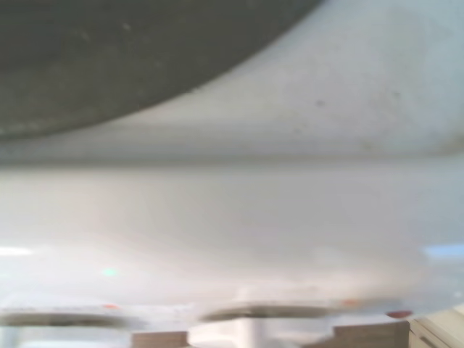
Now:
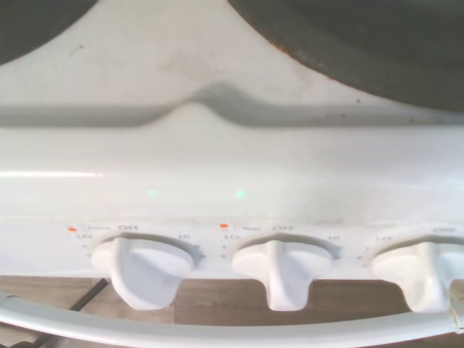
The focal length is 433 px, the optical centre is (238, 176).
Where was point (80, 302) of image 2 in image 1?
out of view
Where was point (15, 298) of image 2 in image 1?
out of view
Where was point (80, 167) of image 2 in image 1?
out of view
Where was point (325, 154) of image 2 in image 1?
out of view
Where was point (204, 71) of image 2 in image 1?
out of view
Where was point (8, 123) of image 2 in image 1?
out of view
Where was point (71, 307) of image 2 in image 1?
out of view
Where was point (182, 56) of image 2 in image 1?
out of view
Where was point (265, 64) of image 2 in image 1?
out of view
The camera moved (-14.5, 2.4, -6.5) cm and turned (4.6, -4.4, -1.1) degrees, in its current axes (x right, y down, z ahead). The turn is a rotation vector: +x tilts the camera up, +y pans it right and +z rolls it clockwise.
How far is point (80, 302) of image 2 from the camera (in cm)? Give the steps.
Match in image 1: out of view, so can't triangulate
Depth ≈ 107.4 cm
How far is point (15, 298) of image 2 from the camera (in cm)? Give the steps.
Match in image 1: out of view, so can't triangulate
Depth ≈ 32.3 cm
